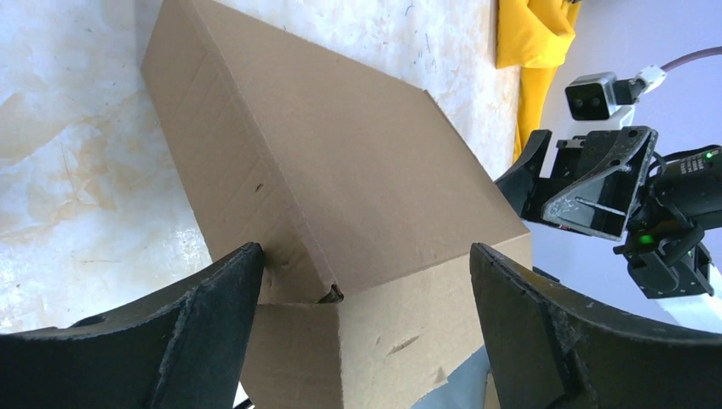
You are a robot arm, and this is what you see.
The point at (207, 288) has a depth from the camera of ten centimetres.
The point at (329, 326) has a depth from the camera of thirteen centimetres.
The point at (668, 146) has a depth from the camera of sixty-nine centimetres.
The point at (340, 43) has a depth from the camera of thirty-four centimetres.
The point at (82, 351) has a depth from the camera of five centimetres.
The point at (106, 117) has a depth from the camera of twenty-one centimetres.
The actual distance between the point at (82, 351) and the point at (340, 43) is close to thirty-four centimetres.
